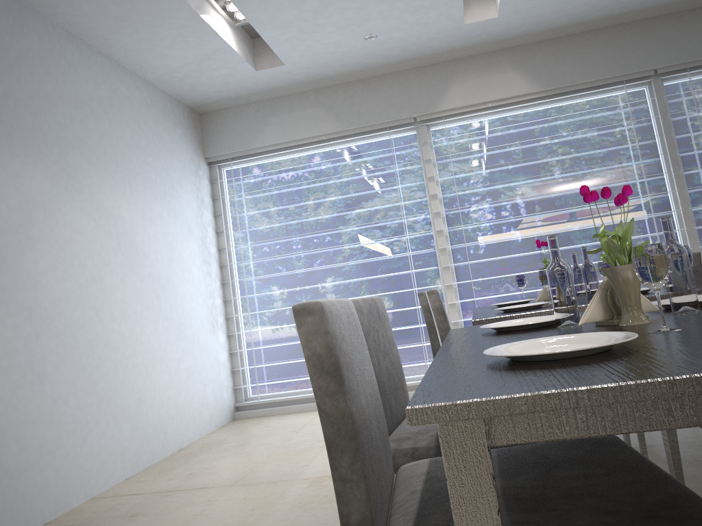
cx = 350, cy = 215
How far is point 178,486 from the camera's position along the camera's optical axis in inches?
116

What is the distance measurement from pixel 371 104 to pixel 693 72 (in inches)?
93.6

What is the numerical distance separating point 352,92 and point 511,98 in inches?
48.4

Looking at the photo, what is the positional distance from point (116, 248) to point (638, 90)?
385 centimetres

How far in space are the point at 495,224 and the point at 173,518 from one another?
309cm

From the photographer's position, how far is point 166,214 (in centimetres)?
421

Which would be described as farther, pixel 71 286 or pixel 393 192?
pixel 393 192

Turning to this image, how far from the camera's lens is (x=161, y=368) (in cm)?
381

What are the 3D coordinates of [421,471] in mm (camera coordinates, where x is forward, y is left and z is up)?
(1010, -117, -427)

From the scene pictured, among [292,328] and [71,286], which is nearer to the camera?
[71,286]

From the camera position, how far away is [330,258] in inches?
192

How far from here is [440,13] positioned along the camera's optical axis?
12.8ft

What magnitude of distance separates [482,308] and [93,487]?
2.12 m

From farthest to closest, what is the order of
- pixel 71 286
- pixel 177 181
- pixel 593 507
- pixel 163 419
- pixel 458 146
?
pixel 458 146, pixel 177 181, pixel 163 419, pixel 71 286, pixel 593 507

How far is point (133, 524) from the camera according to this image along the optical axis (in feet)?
8.04

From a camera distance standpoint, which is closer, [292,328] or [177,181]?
[177,181]

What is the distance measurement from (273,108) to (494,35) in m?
1.81

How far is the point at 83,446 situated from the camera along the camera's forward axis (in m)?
2.97

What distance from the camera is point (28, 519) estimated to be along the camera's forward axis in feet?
8.40

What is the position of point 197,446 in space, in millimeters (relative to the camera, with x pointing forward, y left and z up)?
(3879, 981, -1479)

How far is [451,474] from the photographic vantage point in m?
0.64

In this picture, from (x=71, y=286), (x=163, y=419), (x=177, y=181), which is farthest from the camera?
(x=177, y=181)

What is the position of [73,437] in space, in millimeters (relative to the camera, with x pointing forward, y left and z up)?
(2912, 1336, -1068)
